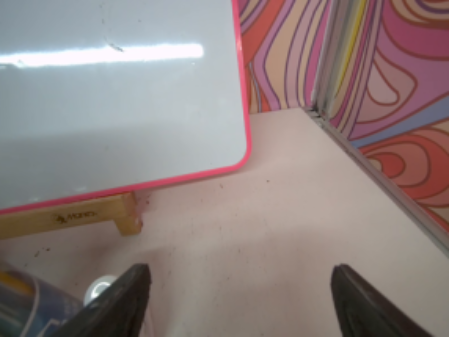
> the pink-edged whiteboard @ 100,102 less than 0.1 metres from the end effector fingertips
no
